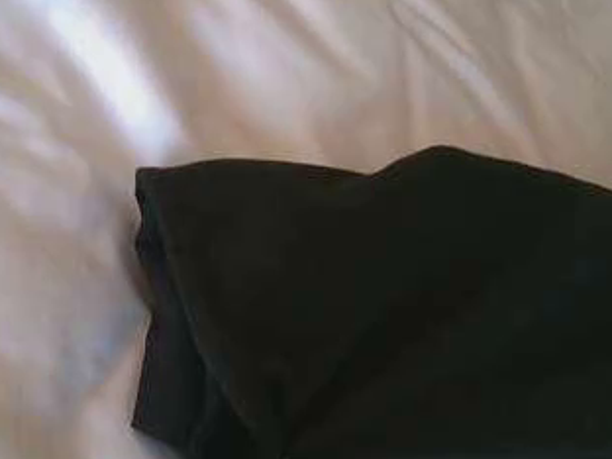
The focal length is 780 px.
more distant: the spot at [305, 83] or the spot at [114, 87]: The spot at [305, 83]
the spot at [303, 57] depth value: 15.8 inches
line length the spot at [305, 83] to the spot at [303, 57]: 0.7 inches
more distant of the spot at [214, 81] / the spot at [308, 285]: The spot at [214, 81]
the spot at [146, 108] range from camera: 13.3 inches
3D dist the spot at [87, 161] to the spot at [114, 87]: 1.7 inches
distance camera to the spot at [87, 161]: 12.3 inches
